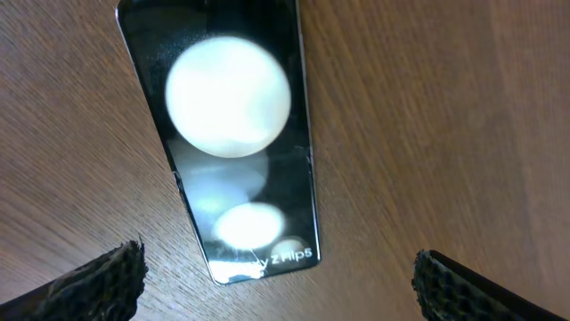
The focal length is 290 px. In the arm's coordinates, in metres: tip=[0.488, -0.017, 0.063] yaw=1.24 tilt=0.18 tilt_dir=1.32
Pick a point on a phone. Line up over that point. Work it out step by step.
Phone: pixel (248, 190)
Where the gripper would land: (262, 171)
Gap right in the image ≈ -0.009 m
Gap up in the image ≈ -0.011 m
Image right, in the arm's axes = (cos(yaw), sin(yaw)) = (cos(1.24), sin(1.24)) = (0.325, 0.946)
Image up, in the arm's axes = (-sin(yaw), cos(yaw)) = (-0.946, 0.325)
Move = gap right × image right + gap up × image up = -0.009 × (0.325, 0.946) + (-0.011) × (-0.946, 0.325) = (0.007, -0.012) m
Target = tip + move = (0.488, -0.017) + (0.007, -0.012) = (0.495, -0.029) m
Length of the move = √(0.007² + (-0.012)²) = 0.014 m
Lined up before the move (within 0.02 m)? 0.014 < 0.02, so yes
